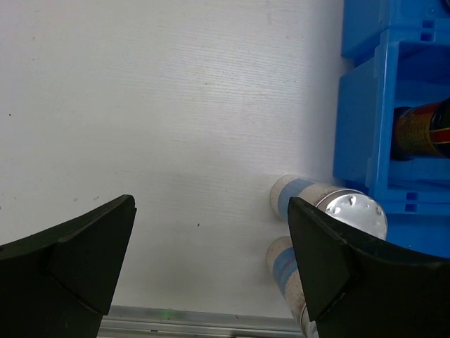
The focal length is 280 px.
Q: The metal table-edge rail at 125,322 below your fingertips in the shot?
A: yes
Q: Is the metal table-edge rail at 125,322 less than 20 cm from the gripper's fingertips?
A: no
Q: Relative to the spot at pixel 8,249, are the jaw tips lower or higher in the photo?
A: higher
